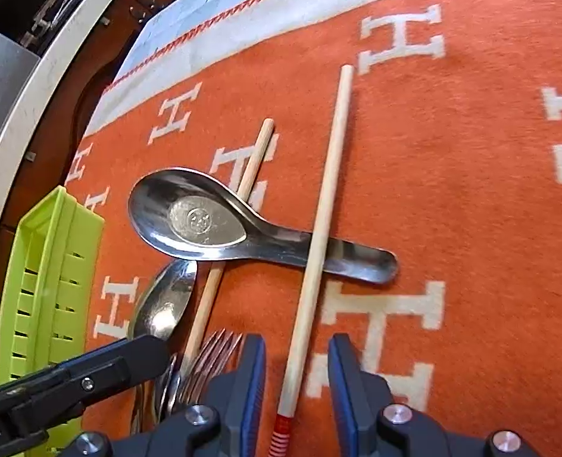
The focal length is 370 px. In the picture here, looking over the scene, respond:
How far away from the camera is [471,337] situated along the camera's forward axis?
3.98 inches

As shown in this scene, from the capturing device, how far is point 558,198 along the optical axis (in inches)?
3.85

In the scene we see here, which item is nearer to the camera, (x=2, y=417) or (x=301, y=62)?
(x=2, y=417)

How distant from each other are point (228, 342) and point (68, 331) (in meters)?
0.14

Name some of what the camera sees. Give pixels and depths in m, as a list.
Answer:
- chopstick (318, 245): 0.138 m
- soup spoon (199, 220): 0.169 m

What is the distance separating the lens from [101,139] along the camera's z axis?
0.34m

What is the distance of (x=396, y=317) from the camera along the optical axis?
119mm

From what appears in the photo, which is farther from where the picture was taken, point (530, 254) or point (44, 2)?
point (44, 2)

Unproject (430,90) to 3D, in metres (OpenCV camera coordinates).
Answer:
(0.065, -0.061, 0.142)

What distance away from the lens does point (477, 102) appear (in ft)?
0.42

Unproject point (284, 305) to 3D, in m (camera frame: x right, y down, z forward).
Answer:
(0.001, 0.031, 0.146)

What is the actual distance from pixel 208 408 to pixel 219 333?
0.08 metres

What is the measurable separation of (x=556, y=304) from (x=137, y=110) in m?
0.34

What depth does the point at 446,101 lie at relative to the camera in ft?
0.45

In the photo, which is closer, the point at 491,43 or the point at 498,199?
the point at 498,199

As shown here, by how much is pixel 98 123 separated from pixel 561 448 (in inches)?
17.97

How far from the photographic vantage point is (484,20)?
137mm

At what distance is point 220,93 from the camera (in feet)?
0.76
